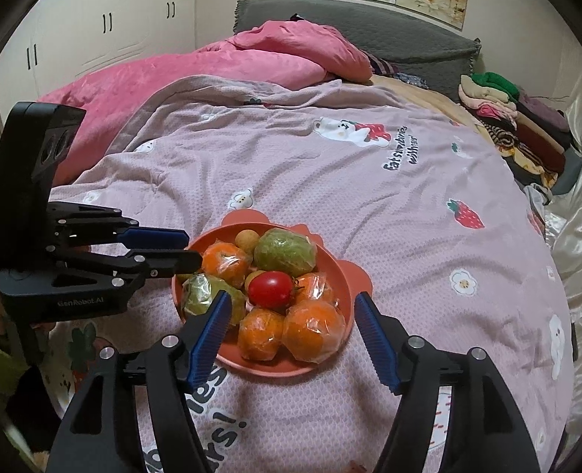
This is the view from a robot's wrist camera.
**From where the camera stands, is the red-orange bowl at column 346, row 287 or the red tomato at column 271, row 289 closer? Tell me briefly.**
Looks like the red tomato.

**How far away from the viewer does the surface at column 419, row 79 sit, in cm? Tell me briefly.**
That's 122.9cm.

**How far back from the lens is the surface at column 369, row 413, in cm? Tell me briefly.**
It's roughly 12.4cm from the lens.

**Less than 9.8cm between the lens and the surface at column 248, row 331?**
no

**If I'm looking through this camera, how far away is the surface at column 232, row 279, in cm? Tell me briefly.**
18.2cm.

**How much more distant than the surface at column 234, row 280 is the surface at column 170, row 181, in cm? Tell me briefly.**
7.6cm behind.

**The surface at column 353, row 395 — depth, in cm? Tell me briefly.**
The surface at column 353, row 395 sits about 13.5cm away.

